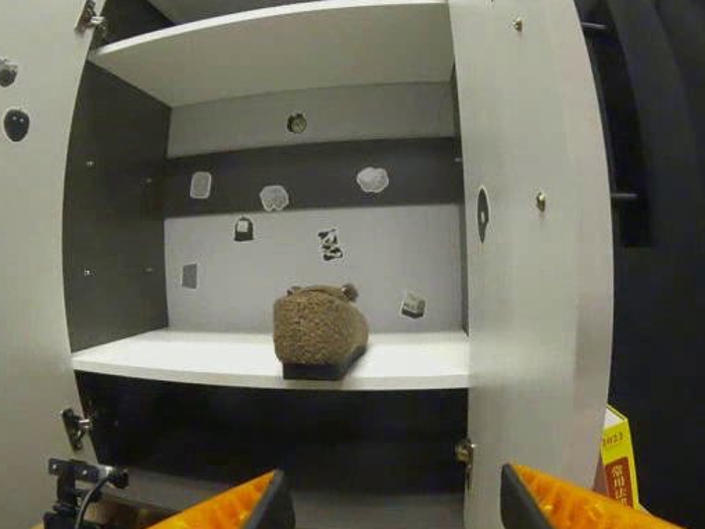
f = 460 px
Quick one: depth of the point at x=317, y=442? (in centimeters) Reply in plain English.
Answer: I'd estimate 64.3 cm.
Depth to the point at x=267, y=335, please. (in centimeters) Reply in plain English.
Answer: Approximately 67.1 cm.
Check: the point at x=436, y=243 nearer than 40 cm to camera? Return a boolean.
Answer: False
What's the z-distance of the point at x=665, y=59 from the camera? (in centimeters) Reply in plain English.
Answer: Approximately 68.1 cm.
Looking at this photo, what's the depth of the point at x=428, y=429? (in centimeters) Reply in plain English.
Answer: 65.6 cm from the camera.
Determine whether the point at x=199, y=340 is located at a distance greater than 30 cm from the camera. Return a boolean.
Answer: True
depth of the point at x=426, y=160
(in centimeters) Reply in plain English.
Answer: Estimated at 68.0 cm.
